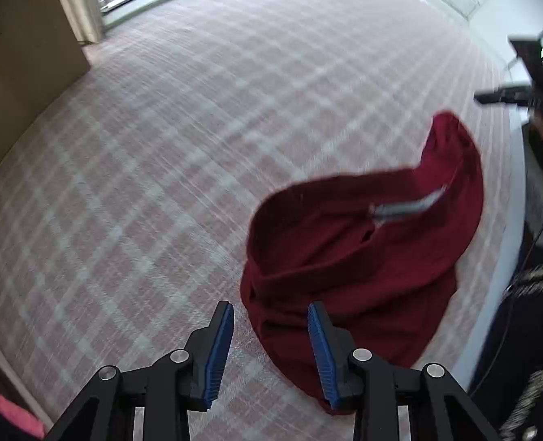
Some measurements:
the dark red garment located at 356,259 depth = 18.8 centimetres
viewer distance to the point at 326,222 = 20.4 centimetres
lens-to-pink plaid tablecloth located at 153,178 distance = 21.3 centimetres
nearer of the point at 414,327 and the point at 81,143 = The point at 414,327
